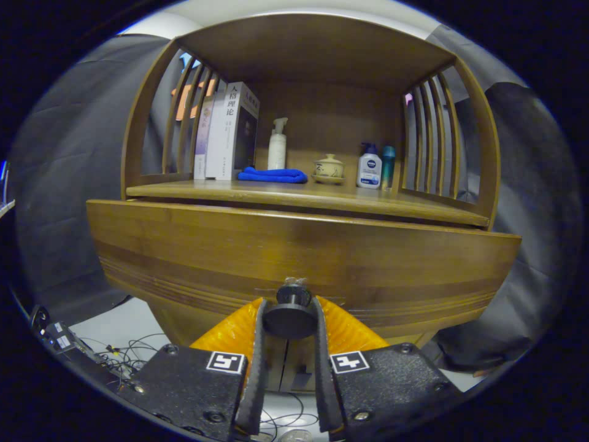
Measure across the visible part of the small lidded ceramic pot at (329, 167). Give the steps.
Actual span: about 7.1 cm
Edges: (314, 167), (344, 170)
Span in the image = sqrt((344 - 314)^2 + (170 - 167)^2) = 30 px
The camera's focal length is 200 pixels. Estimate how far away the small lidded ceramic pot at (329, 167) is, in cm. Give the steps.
Distance from the camera = focal length * actual span / span in the image = 200 * 7.1 / 30 = 47.3 cm
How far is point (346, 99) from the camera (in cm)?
44.3
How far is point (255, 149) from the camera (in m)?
0.507
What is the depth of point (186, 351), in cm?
5.8
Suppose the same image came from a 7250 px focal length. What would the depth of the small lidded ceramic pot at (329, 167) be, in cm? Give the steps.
Distance from the camera = focal length * actual span / span in the image = 7250 * 7.1 / 30 = 1715.8 cm
